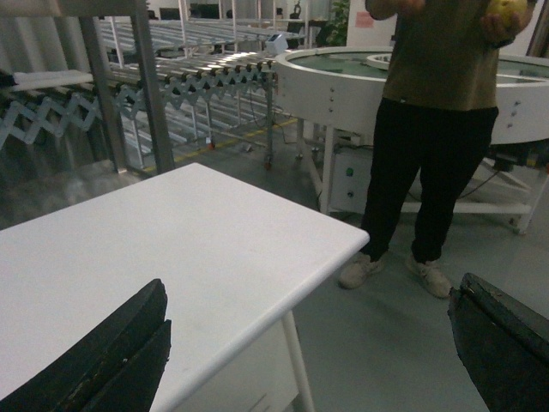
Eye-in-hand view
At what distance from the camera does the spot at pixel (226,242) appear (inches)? 22.8 in
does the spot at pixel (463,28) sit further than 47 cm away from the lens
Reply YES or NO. YES
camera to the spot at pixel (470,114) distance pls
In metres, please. 1.148 m
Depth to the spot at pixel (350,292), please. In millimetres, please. 1579 mm
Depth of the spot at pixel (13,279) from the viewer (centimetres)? 50.9 cm
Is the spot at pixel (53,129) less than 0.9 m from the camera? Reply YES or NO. NO
